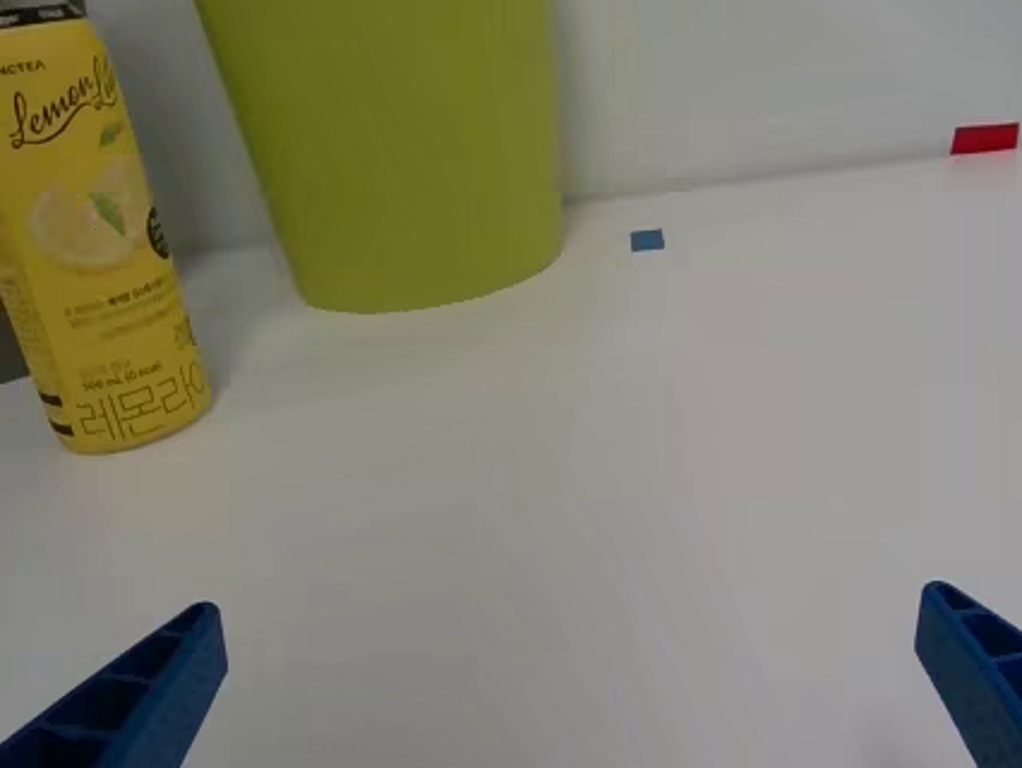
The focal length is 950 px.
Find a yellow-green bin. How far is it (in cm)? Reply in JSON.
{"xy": [382, 27], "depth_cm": 42.7}
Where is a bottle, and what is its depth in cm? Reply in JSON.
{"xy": [89, 284], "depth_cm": 35.0}
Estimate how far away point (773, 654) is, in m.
0.229
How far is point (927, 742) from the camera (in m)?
0.199
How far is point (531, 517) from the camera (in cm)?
29.8
